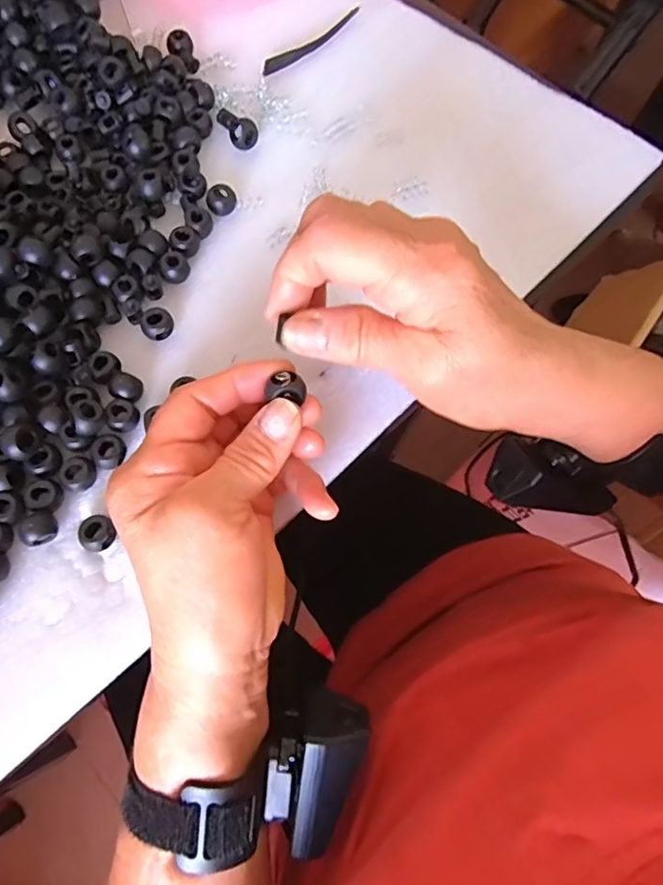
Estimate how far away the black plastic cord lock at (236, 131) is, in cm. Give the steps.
Opposite edges: (221, 108), (250, 149)
Real span ≈ 3.2 cm
Apparent span = sqrt((250 - 221)^2 + (149 - 108)^2) = 50 px
Focal length ≈ 550 px
Distance = focal length * real span / apparent span = 550 * 3.2 / 50 = 35.2 cm
